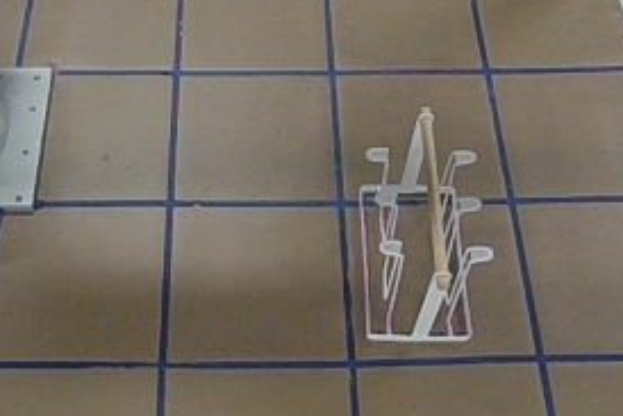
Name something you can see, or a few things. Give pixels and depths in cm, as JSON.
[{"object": "white wire cup rack", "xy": [417, 269], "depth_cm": 111.2}]
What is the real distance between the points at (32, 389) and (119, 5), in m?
0.655
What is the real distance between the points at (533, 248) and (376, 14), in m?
0.471
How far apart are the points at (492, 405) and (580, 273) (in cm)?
23.1
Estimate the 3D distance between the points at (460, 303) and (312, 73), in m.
0.435
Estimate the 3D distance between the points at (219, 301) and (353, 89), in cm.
40.5
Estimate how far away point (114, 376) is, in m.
1.054
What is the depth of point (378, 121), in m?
1.250
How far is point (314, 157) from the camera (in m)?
1.219
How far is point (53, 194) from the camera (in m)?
1.190
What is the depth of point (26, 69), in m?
1.292
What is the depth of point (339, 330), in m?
1.081
